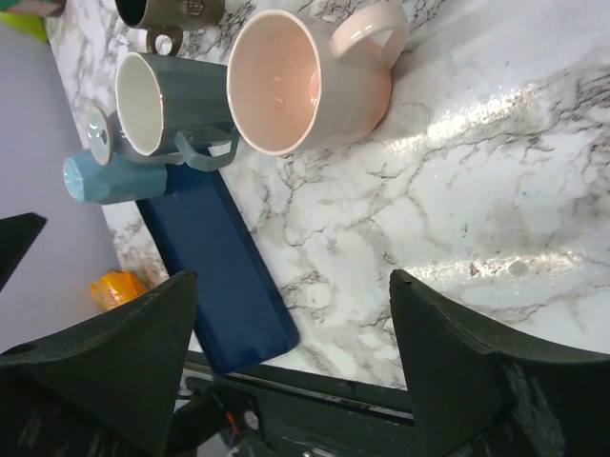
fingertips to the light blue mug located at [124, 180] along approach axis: 285 mm
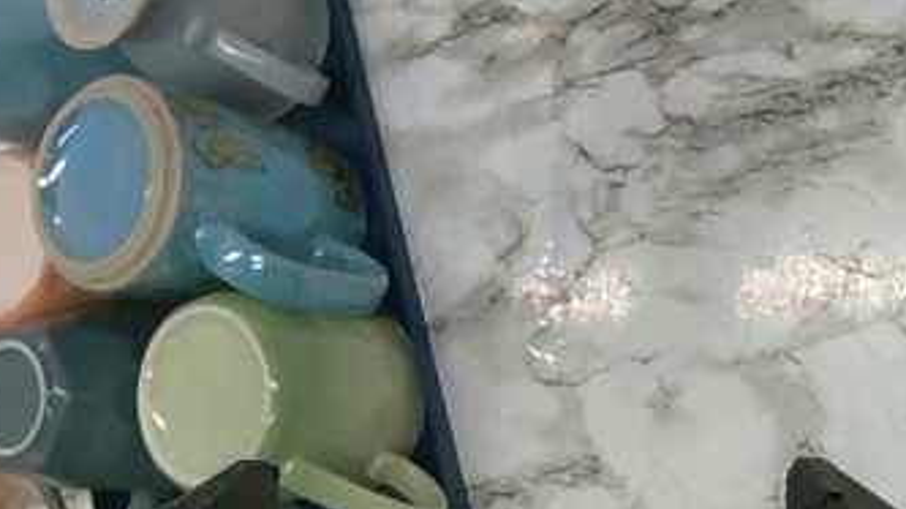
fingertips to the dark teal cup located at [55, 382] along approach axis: 181 mm
